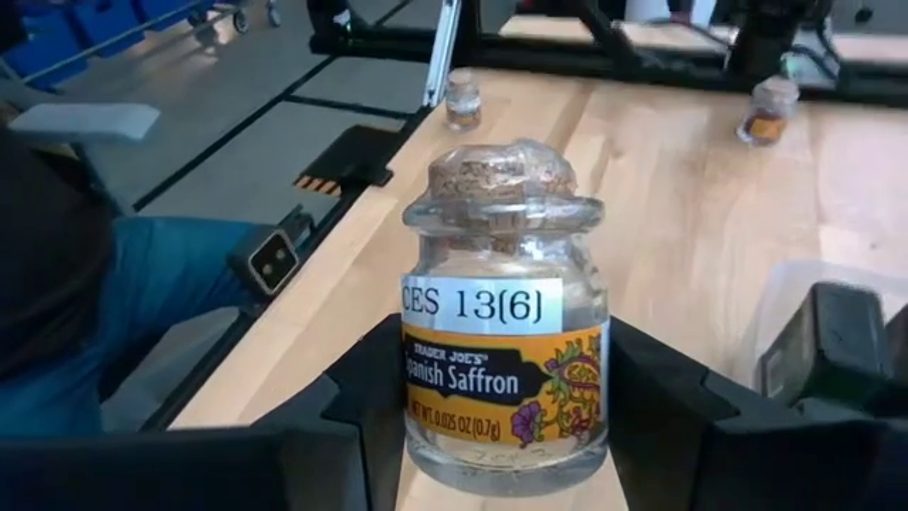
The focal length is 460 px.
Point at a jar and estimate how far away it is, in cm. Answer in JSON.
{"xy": [502, 290], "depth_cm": 7.8}
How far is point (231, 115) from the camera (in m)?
2.350
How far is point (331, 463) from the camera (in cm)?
6.1
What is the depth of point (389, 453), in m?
0.092
